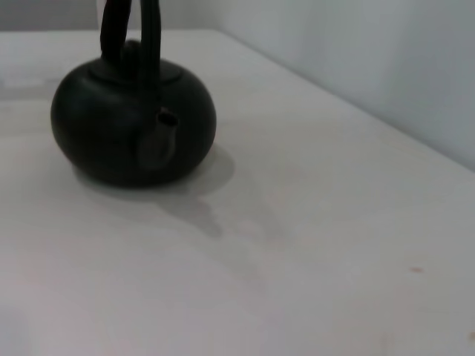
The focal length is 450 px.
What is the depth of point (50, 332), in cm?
23.7
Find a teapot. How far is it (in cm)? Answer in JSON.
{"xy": [133, 119], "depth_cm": 31.5}
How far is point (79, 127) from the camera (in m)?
0.33
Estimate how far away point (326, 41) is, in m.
0.59
